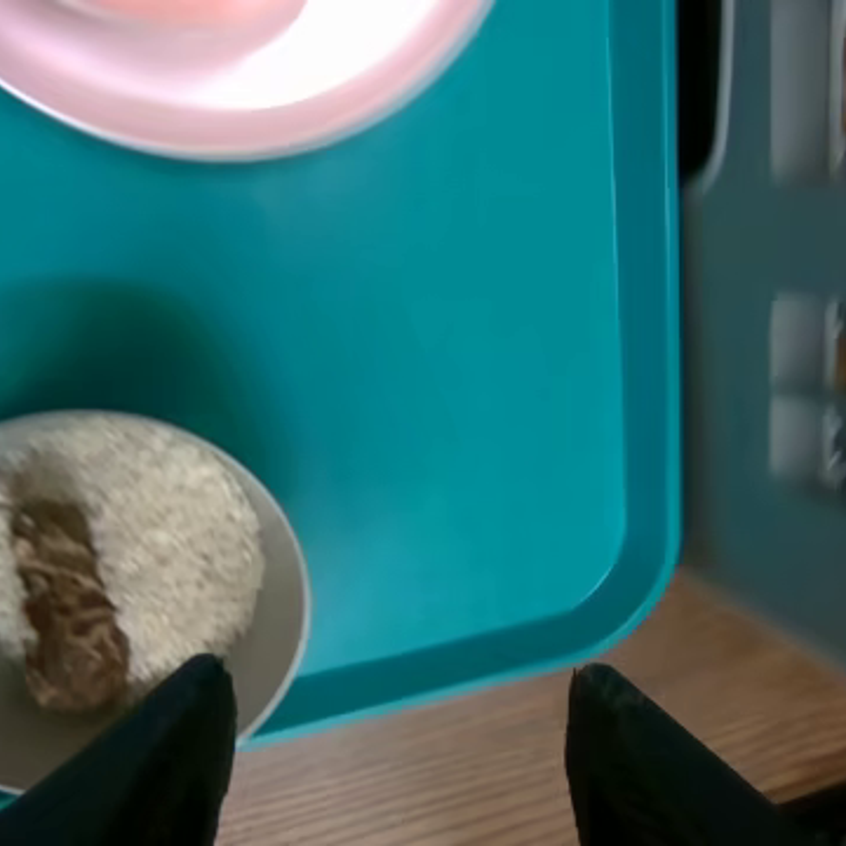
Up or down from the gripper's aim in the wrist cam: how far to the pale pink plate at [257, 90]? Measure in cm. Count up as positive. 6.2
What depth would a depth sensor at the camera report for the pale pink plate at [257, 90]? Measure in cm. 21.7
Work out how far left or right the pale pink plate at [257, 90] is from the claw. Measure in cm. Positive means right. -4.1
